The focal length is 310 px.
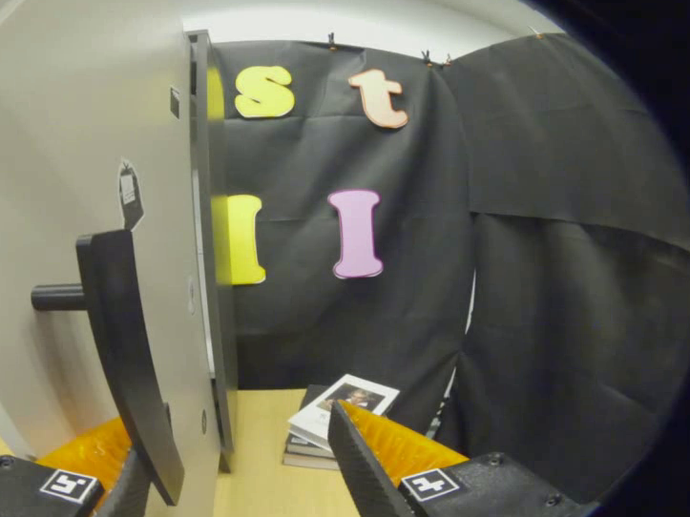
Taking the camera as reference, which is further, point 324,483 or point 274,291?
point 274,291

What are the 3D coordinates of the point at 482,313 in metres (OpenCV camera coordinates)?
(0.466, 0.180, 0.931)

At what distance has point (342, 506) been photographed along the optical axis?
13.06 inches

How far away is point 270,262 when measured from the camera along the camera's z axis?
79.1 cm

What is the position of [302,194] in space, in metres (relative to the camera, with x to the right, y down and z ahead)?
(-0.107, -0.196, 0.804)

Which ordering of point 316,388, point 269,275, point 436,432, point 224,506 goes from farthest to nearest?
1. point 436,432
2. point 269,275
3. point 316,388
4. point 224,506

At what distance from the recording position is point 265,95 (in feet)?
2.501

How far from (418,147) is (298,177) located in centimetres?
39.1

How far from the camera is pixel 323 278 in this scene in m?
0.830

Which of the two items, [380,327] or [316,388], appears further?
[380,327]

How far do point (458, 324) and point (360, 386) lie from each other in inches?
20.27

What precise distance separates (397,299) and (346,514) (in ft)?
2.163

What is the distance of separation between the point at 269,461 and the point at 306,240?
60.1 cm

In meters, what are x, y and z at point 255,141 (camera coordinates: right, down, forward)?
(-0.218, -0.367, 0.760)

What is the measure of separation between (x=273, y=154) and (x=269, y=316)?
1.651ft

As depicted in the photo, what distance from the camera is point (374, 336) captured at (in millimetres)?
885

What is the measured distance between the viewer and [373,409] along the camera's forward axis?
0.504m

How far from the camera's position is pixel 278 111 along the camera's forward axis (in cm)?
77.5

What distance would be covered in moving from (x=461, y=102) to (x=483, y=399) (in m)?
1.100

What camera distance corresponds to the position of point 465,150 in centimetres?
92.1

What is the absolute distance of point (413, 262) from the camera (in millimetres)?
895

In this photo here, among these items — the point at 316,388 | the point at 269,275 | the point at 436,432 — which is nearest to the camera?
the point at 316,388

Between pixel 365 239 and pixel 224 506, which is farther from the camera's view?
pixel 365 239
